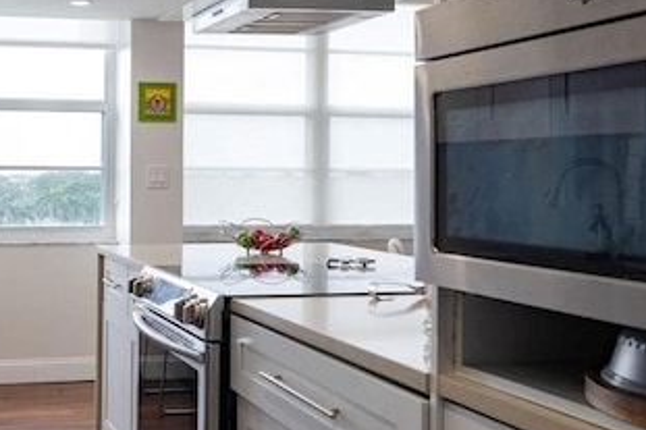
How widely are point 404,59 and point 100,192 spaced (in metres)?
2.16

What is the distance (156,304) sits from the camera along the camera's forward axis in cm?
322

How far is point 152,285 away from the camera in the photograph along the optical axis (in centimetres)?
336

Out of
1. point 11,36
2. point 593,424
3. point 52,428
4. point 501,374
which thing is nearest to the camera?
point 593,424

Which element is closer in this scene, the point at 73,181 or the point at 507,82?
the point at 507,82

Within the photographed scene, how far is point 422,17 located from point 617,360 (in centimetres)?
58

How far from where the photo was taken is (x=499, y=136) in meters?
1.52

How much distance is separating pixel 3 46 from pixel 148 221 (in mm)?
1346

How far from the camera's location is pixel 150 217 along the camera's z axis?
619 cm

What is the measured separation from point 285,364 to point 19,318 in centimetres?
444

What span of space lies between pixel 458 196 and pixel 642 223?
1.37 ft

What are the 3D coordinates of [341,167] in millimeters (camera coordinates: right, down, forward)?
(119, -301, 7351)

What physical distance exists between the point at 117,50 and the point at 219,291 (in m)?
4.13

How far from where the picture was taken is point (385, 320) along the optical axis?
2.39m

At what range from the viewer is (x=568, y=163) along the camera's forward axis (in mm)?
1381

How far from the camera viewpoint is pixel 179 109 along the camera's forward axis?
6228 millimetres

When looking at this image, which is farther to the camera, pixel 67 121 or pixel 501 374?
pixel 67 121

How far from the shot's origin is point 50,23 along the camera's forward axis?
21.7 feet

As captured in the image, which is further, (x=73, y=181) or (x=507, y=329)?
(x=73, y=181)

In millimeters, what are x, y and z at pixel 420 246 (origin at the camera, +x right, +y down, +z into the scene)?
(143, 46, 1691)

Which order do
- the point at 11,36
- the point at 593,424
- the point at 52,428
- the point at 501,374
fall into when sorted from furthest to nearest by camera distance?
the point at 11,36
the point at 52,428
the point at 501,374
the point at 593,424

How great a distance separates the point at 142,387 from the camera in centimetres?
341

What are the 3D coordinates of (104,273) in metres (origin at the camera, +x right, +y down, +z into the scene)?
(-0.86, 0.23, 4.54)
